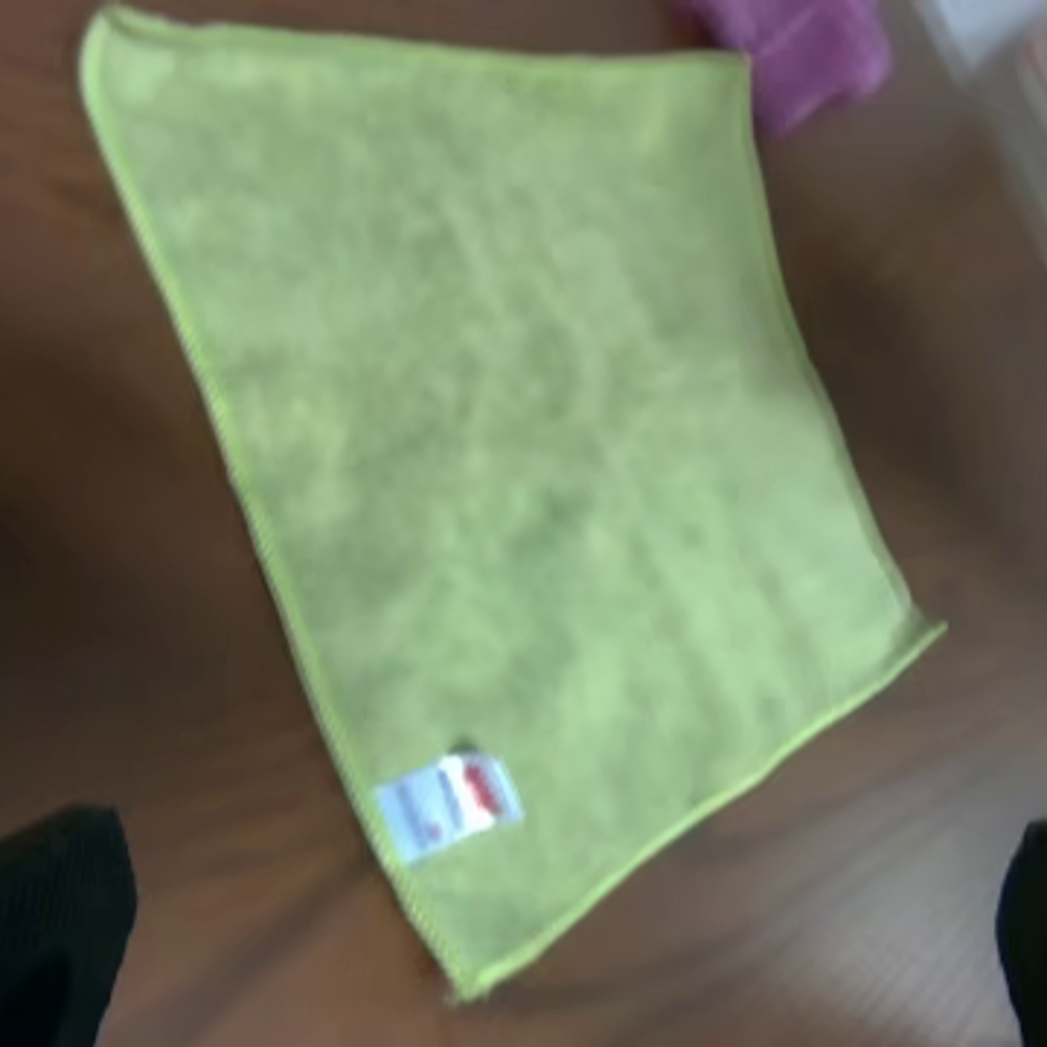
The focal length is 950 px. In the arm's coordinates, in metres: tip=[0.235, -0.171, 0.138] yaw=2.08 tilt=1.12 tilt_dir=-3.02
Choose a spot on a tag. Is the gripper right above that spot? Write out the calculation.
Tag: at (452, 798)
Where the gripper would land: (111, 963)
Offset right in the picture ≈ 0.080 m
Offset up in the picture ≈ 0.047 m
Picture right, in the arm's axes = (cos(yaw), sin(yaw)) = (cos(2.08), sin(2.08)) = (-0.487, 0.873)
Picture up, in the arm's axes = (-sin(yaw), cos(yaw)) = (-0.873, -0.487)
Move = offset right × picture right + offset up × picture up = 0.080 × (-0.487, 0.873) + 0.047 × (-0.873, -0.487) = (-0.080, 0.047) m
Goal = tip + move = (0.235, -0.171) + (-0.080, 0.047) = (0.155, -0.124) m
Distance to move = √((-0.080)² + 0.047²) = 0.093 m
Lined up (within 0.02 m)? 0.093 ≥ 0.02, so no
